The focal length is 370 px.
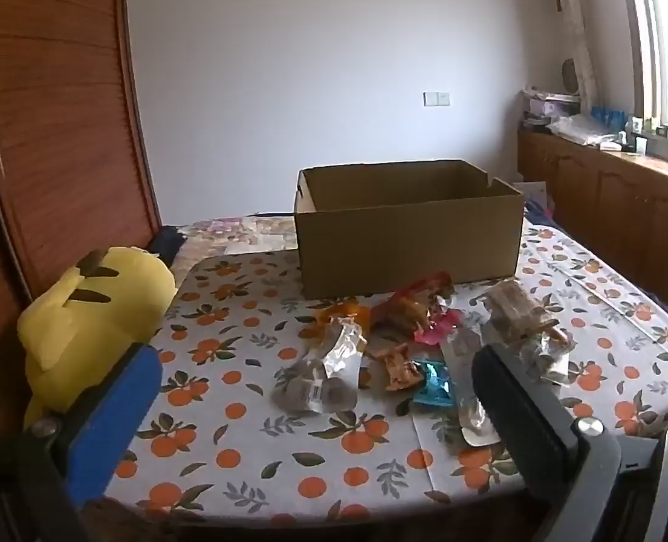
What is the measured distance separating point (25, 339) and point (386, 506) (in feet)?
1.97

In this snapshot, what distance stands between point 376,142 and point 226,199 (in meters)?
1.01

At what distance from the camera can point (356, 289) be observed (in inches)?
19.35

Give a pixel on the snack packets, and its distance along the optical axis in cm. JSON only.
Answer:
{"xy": [435, 384], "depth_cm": 31.5}

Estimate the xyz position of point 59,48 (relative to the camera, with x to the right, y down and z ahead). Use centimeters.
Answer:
(-69.9, -55.1, 62.0)

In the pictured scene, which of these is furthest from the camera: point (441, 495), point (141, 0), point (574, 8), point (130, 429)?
point (141, 0)

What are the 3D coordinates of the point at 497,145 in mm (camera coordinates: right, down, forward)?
(1102, -810, 2203)

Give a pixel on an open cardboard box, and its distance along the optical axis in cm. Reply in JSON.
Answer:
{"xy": [406, 232], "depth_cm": 45.2}

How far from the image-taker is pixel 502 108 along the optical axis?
208.8 centimetres

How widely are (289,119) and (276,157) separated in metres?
0.24

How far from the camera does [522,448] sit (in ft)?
0.25

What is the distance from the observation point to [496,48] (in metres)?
1.90

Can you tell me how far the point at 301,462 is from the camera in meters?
0.27

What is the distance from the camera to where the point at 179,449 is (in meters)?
0.28

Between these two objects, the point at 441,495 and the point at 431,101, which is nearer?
the point at 441,495

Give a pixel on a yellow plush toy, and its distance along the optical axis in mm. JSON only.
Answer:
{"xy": [92, 323], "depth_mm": 555}

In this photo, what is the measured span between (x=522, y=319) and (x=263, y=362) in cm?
27.6

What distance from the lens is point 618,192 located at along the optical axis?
1.34m

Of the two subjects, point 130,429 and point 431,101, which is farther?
point 431,101

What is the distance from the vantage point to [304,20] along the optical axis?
178.8 cm
